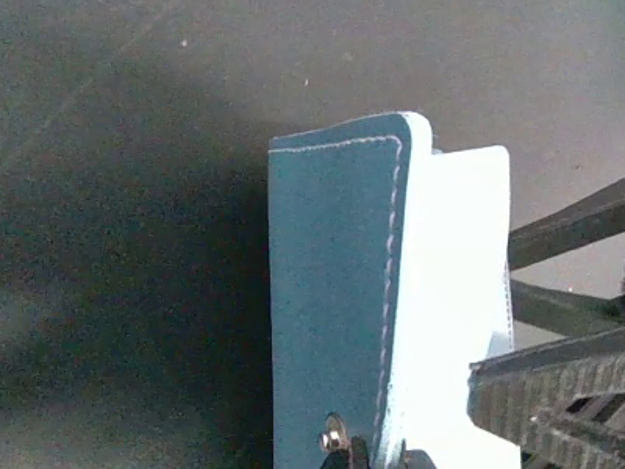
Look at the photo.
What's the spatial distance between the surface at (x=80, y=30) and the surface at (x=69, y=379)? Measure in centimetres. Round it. 7 centimetres
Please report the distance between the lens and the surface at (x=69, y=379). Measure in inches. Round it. 5 inches
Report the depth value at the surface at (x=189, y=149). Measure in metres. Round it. 0.15 metres
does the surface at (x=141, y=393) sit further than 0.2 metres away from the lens No
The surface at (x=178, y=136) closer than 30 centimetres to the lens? Yes
